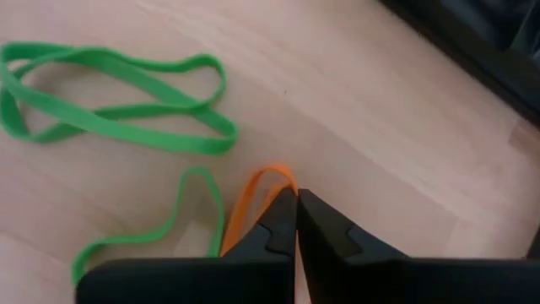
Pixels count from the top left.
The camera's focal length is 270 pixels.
### Give me the range from the camera to point (413, 236).
123 mm

### Please tell me the depth of point (72, 177) as seen from the camera.
97 mm

### Range to point (9, 236)?
93 mm

### Compute the depth of point (208, 62) in camera coordinates.
105 mm

### Estimate the distance from the camera to point (15, 73).
90 mm

### Say the depth of point (127, 250).
100 mm

### Length of the straight line joining point (9, 236) and point (15, 73)?
55 mm

